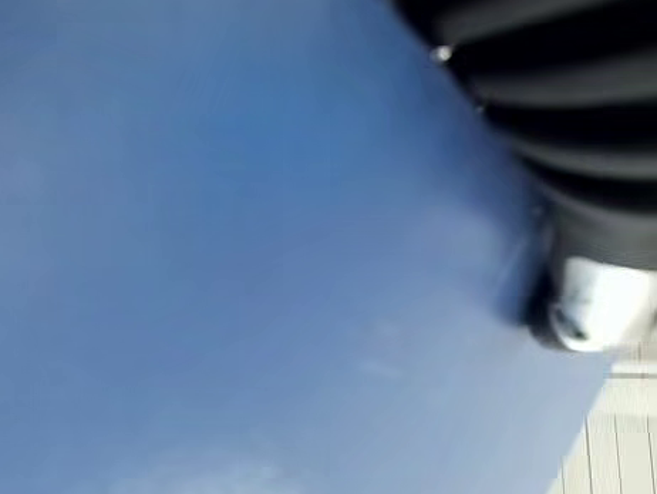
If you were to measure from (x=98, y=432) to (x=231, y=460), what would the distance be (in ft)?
0.071

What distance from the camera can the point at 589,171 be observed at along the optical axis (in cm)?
6.3

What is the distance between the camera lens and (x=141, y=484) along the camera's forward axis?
64mm

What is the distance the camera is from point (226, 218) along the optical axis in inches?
2.57

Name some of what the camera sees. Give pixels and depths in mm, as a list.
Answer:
- folder [161, 288]: 63 mm

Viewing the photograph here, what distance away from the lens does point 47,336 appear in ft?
0.185

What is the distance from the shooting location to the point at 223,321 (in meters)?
0.067

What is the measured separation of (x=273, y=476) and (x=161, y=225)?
0.049m

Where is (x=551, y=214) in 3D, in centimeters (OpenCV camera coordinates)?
(5.2, -0.8, 10.0)

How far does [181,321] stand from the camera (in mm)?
65

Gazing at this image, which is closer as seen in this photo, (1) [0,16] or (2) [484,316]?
(1) [0,16]

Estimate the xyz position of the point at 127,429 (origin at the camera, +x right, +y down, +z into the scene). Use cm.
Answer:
(-3.0, 2.7, 6.3)

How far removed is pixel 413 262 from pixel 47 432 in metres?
0.065

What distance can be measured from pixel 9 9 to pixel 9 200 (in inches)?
0.80

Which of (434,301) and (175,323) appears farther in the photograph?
(434,301)

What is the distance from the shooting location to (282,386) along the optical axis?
74 mm

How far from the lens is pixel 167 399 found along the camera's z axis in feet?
0.213
